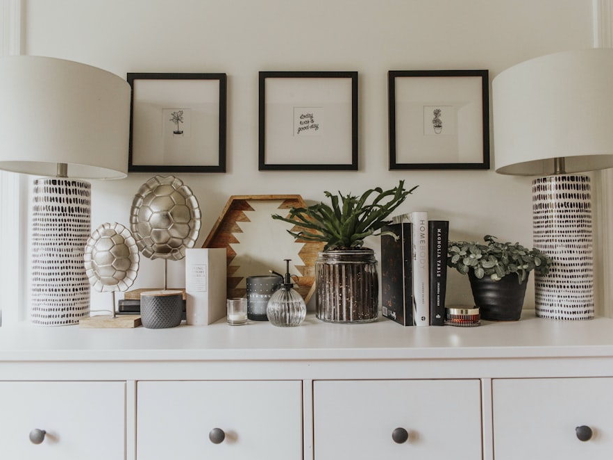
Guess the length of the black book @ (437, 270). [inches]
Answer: 9.6 in.
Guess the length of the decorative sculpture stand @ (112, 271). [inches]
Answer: 9.4 in.
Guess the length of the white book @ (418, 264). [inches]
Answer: 10.6 in.
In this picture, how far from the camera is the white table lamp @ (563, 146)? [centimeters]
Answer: 98.6 cm.
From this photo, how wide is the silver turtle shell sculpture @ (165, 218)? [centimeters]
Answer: 18.4 cm.
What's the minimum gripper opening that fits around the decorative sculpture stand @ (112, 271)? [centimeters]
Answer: 12.0 cm.
